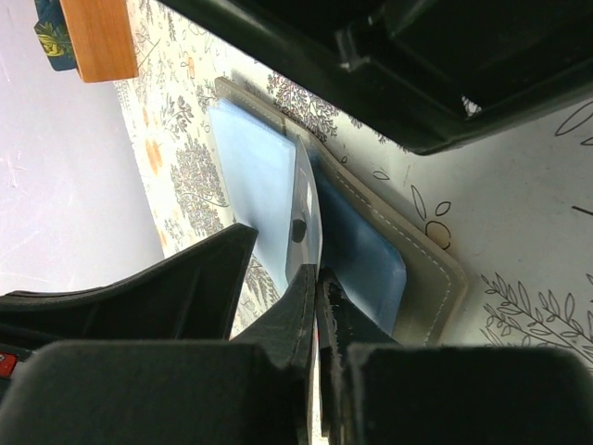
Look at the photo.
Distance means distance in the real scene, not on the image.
| distance between the point at (469, 317) and the point at (294, 413) | 8 centimeters |
| nearest to cam (the point at (268, 162)|the point at (369, 311)) | the point at (369, 311) |
| the point at (573, 372) depth estimate | 3 centimeters |
| the point at (469, 317) distance from viewpoint | 11 centimeters |
